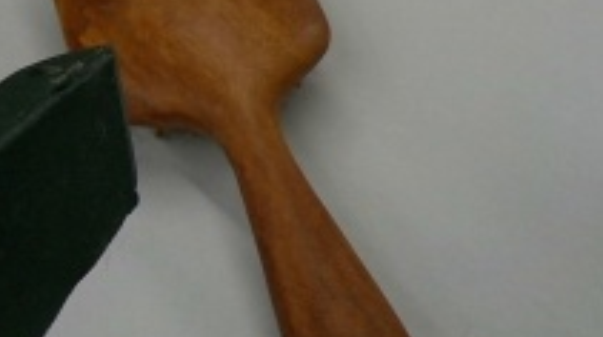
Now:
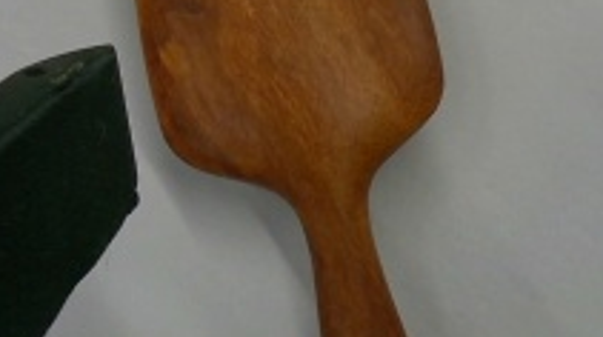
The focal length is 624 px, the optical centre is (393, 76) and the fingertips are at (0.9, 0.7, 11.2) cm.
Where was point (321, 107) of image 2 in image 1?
[223, 46]
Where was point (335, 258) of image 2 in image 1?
[253, 160]
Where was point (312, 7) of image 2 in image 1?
out of view
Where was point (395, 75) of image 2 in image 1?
[284, 20]
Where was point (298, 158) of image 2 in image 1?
[208, 87]
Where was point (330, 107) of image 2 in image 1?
[230, 45]
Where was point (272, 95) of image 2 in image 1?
[180, 45]
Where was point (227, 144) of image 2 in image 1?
[145, 89]
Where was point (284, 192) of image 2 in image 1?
[200, 119]
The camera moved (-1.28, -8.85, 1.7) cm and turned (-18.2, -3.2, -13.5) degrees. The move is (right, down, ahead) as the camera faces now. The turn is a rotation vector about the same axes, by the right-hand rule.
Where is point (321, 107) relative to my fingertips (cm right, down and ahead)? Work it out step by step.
Match in image 1: (223, 46)
Lens distortion: small
With the camera's turn undone = (223, 46) rotated by (18.2, 3.2, 13.5) degrees = (285, -198)
Shift in y = -198 - 107 = -305 px
Pixels from centre = -198 - 76 = -274 px
Depth = (focal length × move down - pixels from centre × move ahead) / shift = (624 × (-8.85) - (-274) × 1.7) / (-305) = (-5522.4 - (-465.8)) / (-305) = -5056.6 / (-305) = 16.6 cm
Right of the camera = (x - centre x) × depth / focal length = (321 - 393) × 16.6 / 624 = -1.9 cm
Down from the camera = (y - centre y) × depth / focal length = (107 - 76) × 16.6 / 624 = 0.8 cm
From the fingertips = (right, down, depth) - fingertips = (-1.9, 0.8, 16.6) - (0.9, 0.7, 11.2) = (-2.8, 0.1, 5.4) cm
If I closed now, would that point be between the fingertips? no
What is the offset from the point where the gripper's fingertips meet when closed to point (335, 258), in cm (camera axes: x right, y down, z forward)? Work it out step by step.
Match in image 1: (253, 160)
Lens distortion: small
With the camera's turn undone = (253, 160) rotated by (18.2, 3.2, 13.5) degrees = (295, -69)
Shift in y = -69 - 258 = -327 px
Pixels from centre = -69 - 76 = -145 px
Depth = (focal length × move down - pixels from centre × move ahead) / shift = (624 × (-8.85) - (-145) × 1.7) / (-327) = (-5522.4 - (-246.5)) / (-327) = -5275.9 / (-327) = 16.1 cm
Right of the camera = (x - centre x) × depth / focal length = (335 - 393) × 16.1 / 624 = -1.5 cm
Down from the camera = (y - centre y) × depth / focal length = (258 - 76) × 16.1 / 624 = 4.7 cm
From the fingertips = (right, down, depth) - fingertips = (-1.5, 4.7, 16.1) - (0.9, 0.7, 11.2) = (-2.4, 4.0, 4.9) cm
If I closed now, would that point be between the fingertips? no
